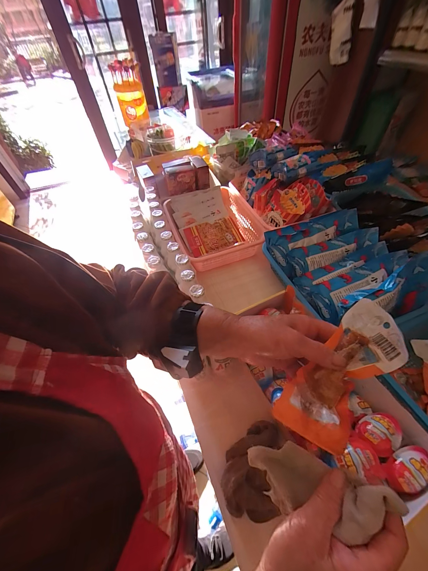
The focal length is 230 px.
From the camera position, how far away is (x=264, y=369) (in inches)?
17.76

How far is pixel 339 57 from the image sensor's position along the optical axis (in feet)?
4.465

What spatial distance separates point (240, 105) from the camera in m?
2.186

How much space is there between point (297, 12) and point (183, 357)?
1.894 meters

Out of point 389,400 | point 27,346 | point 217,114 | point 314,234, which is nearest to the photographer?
point 27,346

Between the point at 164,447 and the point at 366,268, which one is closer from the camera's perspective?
the point at 164,447

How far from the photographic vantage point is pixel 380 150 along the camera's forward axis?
1465mm

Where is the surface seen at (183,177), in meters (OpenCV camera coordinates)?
(-0.102, -0.359, 0.771)

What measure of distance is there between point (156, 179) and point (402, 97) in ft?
4.808

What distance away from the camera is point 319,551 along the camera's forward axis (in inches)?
7.76

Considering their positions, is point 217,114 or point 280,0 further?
point 217,114

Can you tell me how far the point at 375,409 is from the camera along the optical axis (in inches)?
15.74

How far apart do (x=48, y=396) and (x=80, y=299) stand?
90 mm

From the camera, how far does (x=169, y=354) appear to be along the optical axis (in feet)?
0.937

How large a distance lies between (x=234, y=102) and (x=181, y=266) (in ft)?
7.405

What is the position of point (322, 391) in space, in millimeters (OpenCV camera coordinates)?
(119, 116, 253)

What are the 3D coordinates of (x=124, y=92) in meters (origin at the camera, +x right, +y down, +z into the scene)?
(-0.453, -0.972, 1.171)

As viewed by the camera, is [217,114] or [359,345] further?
[217,114]

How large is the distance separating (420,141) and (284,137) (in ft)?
3.204

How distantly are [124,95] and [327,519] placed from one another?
5.401 ft

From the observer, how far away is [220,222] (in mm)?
771

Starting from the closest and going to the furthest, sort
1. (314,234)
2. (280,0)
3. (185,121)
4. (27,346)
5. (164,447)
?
(27,346)
(164,447)
(314,234)
(280,0)
(185,121)

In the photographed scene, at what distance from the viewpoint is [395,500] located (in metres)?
0.203
